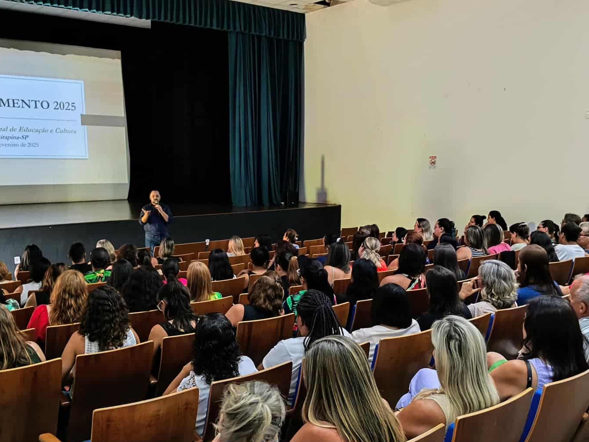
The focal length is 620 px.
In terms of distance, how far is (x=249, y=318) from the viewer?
373cm

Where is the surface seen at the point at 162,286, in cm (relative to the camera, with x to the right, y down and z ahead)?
(-91, 45, 424)

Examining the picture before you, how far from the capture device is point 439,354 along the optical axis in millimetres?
2162

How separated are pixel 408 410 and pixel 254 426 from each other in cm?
79

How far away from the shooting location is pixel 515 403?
211 centimetres

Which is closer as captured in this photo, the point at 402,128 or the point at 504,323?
the point at 504,323

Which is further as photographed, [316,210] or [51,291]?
[316,210]

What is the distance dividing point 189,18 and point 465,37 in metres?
4.82

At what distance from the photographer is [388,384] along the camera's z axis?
3.11m

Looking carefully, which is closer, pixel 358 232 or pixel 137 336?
pixel 137 336

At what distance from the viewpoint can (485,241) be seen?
627 centimetres

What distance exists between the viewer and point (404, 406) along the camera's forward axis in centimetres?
251

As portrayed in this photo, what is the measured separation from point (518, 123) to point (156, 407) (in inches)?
347

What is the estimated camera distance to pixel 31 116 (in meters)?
11.8

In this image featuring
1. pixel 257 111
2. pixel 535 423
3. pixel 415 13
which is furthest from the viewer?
pixel 257 111

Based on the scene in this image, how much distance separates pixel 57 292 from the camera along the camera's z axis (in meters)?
3.87

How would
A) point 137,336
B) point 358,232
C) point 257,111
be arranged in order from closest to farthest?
point 137,336 < point 358,232 < point 257,111

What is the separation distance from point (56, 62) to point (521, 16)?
8.47 meters

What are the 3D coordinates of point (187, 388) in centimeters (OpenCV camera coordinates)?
(-44, 68, 248)

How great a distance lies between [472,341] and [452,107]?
911 cm

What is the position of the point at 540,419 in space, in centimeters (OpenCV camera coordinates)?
(89, 72, 223)

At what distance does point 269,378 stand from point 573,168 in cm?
787

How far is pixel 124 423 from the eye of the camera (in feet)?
7.11
